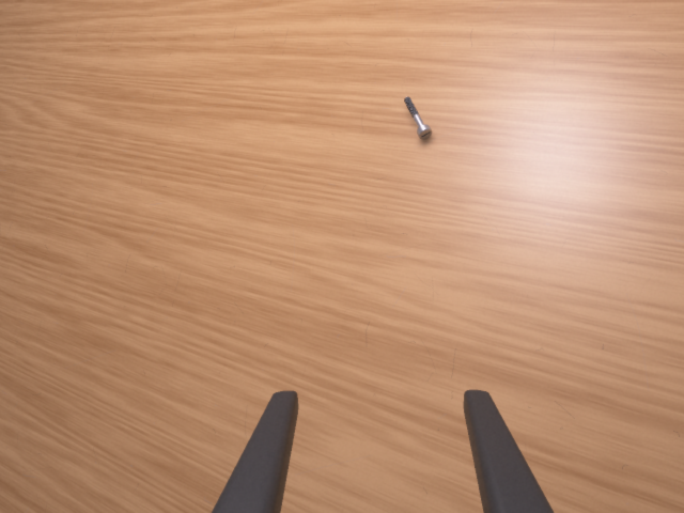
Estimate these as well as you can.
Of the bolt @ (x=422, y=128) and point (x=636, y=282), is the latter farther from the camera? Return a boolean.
False
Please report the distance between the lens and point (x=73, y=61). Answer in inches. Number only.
19.0
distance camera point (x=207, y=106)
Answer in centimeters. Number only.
39.2
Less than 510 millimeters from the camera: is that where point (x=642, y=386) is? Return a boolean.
True
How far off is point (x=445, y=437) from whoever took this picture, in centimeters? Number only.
24.8
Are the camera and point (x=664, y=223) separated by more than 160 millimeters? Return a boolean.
True
